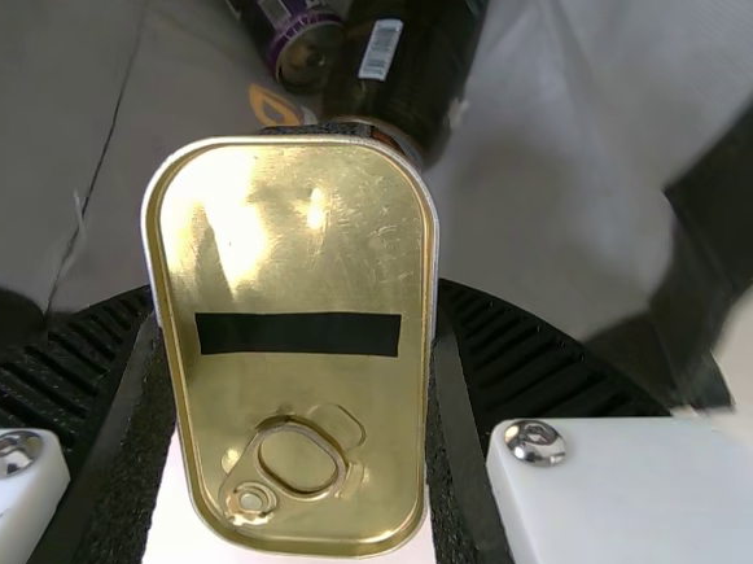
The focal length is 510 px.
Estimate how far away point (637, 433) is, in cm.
6.4
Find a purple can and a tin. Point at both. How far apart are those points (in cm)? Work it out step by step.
Purple can: pixel (280, 13), depth ≈ 29.9 cm
Tin: pixel (300, 261), depth ≈ 9.6 cm
Difference in the image plane ≈ 14.8 cm
Depth difference = 29.9 - 9.6 = 20.3 cm
Distance = √(difference in the image plane² + depth difference²) = √(14.8² + 20.3²) = 25.1 cm
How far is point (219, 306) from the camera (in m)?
0.100
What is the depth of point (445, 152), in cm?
28.0
